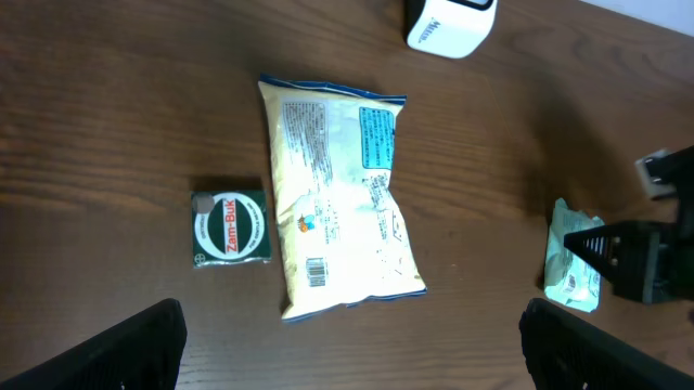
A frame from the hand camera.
| L/R of the small green square Zam-Buk tin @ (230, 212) w.r.t. gripper | left |
| the small green square Zam-Buk tin offset from fingertips along pointing direction (inches) | 7 |
| remaining stroke from the jaw tips to the snack bag @ (350, 265) (inches) | 7 |
